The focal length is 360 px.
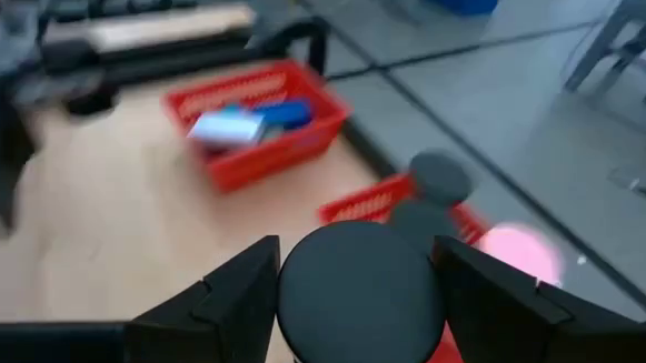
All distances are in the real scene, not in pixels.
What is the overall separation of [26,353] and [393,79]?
2.075 meters

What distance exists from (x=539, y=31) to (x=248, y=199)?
9.757 feet

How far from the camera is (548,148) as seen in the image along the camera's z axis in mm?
1711

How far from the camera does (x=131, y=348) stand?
0.037 m

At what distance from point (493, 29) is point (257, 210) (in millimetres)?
2747

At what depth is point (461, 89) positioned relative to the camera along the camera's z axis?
1980mm

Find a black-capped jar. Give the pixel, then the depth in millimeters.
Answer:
(361, 301), 86 millimeters

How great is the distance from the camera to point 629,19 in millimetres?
1791

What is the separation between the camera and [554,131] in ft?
5.919

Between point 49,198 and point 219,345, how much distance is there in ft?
1.110

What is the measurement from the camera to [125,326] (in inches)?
1.41

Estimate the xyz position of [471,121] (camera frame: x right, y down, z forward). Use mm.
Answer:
(739, -298, 1795)

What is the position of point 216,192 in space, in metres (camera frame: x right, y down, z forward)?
(-0.099, 0.010, 0.335)

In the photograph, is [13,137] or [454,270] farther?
[13,137]

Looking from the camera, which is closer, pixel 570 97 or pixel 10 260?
pixel 10 260

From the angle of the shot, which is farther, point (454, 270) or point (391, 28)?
point (391, 28)

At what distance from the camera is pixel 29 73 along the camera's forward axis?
7.98 inches

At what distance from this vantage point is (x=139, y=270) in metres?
0.277
